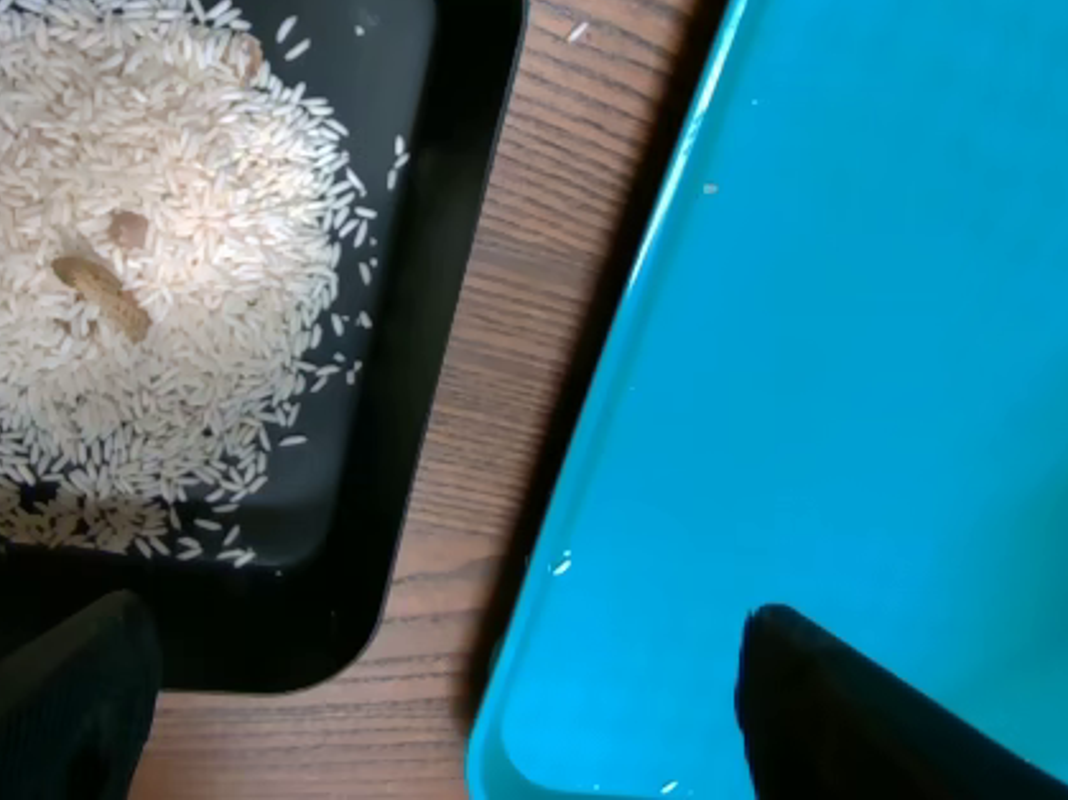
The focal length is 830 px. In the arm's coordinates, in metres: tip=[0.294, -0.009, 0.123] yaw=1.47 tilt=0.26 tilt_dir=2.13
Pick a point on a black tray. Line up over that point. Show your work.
Black tray: pixel (396, 393)
Spot straight below the gripper: (345, 328)
Error right in the image ≈ 0.011 m
Error up in the image ≈ -0.014 m
Image right, in the arm's axes = (cos(yaw), sin(yaw)) = (cos(1.47), sin(1.47)) = (0.101, 0.995)
Image up, in the arm's axes = (-sin(yaw), cos(yaw)) = (-0.995, 0.101)
Move = error right × image right + error up × image up = 0.011 × (0.101, 0.995) + (-0.014) × (-0.995, 0.101) = (0.015, 0.010) m
Goal = tip + move = (0.294, -0.009) + (0.015, 0.010) = (0.309, 0.001) m
Distance to move = √(0.015² + 0.010²) = 0.018 m
Already lined up (within 0.02 m)? 0.018 < 0.02, so yes
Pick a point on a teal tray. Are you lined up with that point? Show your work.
Teal tray: pixel (857, 266)
Spot straight below the gripper: (345, 328)
Error right in the image ≈ 0.153 m
Error up in the image ≈ 0.011 m
Image right, in the arm's axes = (cos(yaw), sin(yaw)) = (cos(1.47), sin(1.47)) = (0.101, 0.995)
Image up, in the arm's axes = (-sin(yaw), cos(yaw)) = (-0.995, 0.101)
Move = error right × image right + error up × image up = 0.153 × (0.101, 0.995) + 0.011 × (-0.995, 0.101) = (0.005, 0.153) m
Goal = tip + move = (0.294, -0.009) + (0.005, 0.153) = (0.299, 0.144) m
Distance to move = √(0.005² + 0.153²) = 0.153 m
Lined up (within 0.02 m)? 0.153 ≥ 0.02, so no
